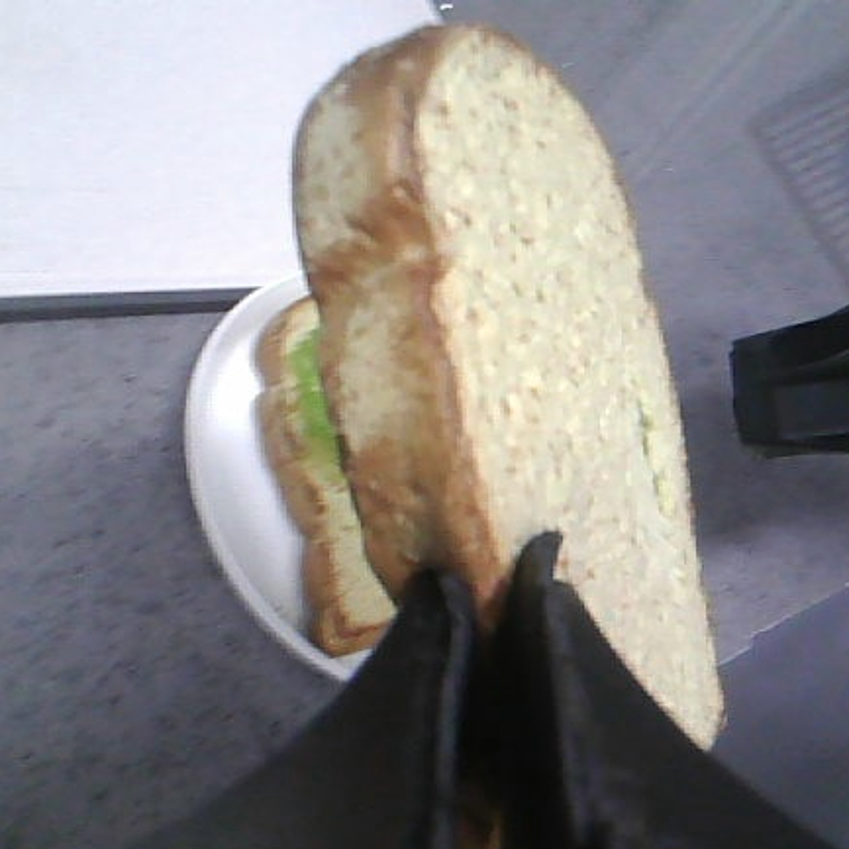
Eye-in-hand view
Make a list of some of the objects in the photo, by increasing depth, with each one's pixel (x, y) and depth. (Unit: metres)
1. white plate: [249, 532]; 0.325 m
2. green lettuce: [304, 361]; 0.351 m

